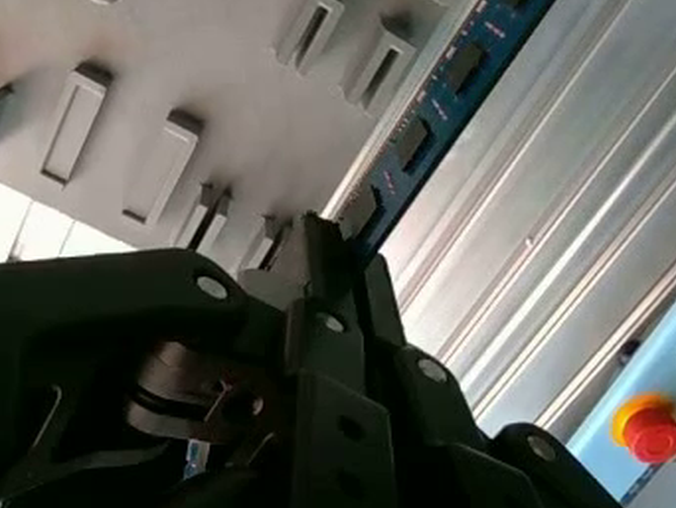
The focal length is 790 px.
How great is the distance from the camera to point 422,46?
376mm

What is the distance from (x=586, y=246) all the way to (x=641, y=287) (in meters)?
0.043

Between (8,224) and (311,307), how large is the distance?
32.5cm

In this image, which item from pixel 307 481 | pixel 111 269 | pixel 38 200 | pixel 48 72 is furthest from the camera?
pixel 38 200

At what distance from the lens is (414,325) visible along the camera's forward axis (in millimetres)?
444

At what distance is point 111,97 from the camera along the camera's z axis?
14.70 inches

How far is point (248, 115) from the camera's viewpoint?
382 mm

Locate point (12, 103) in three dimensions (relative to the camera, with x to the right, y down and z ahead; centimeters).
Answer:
(-15.6, -7.2, 37.2)

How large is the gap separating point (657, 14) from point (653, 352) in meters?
0.166

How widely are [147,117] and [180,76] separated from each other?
2.6cm

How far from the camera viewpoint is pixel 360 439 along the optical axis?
97 millimetres

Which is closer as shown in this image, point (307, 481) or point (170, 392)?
point (307, 481)

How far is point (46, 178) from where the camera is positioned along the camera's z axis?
37.8 cm

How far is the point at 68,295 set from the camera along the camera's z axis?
0.098 m

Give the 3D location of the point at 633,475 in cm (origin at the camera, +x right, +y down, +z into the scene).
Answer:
(16.8, 12.7, 44.9)

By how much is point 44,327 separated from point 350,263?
0.079 m

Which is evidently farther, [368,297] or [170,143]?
[170,143]

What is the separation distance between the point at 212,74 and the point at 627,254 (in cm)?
23.8

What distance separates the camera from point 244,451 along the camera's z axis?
0.107 m

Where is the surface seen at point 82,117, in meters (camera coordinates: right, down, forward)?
(-0.121, -0.064, 0.368)

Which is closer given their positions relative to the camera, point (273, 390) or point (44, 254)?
point (273, 390)

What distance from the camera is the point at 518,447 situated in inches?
4.91

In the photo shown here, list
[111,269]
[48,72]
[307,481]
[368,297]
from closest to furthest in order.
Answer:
[307,481]
[111,269]
[368,297]
[48,72]
